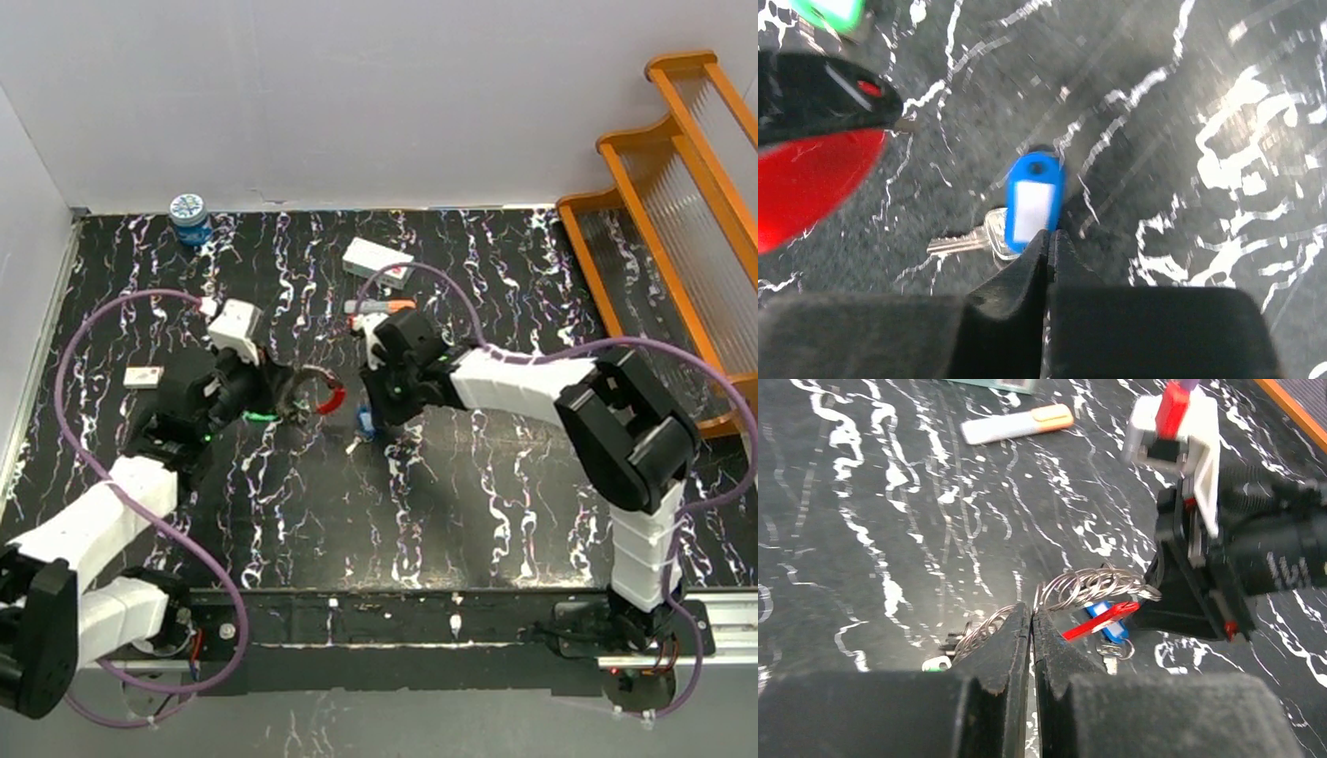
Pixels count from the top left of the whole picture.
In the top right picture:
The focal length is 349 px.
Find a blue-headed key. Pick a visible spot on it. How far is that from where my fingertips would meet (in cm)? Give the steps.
Where the fingertips would meet: at (1050, 237), depth ≈ 14.9 cm
Blue-headed key: at (1030, 202), depth ≈ 14.5 cm
Ahead = object depth - fingertip depth = 14.5 - 14.9 = -0.4 cm
Right of the fingertips ≈ -0.8 cm
Down from the fingertips ≈ -1.5 cm
Distance = sqrt(ahead^2 + right^2 + down^2) = sqrt((-0.4)^2 + (-0.8)^2 + (-1.5)^2) = 1.7 cm
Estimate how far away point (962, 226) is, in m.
0.165
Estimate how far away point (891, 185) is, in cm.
16.8
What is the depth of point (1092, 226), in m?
0.149
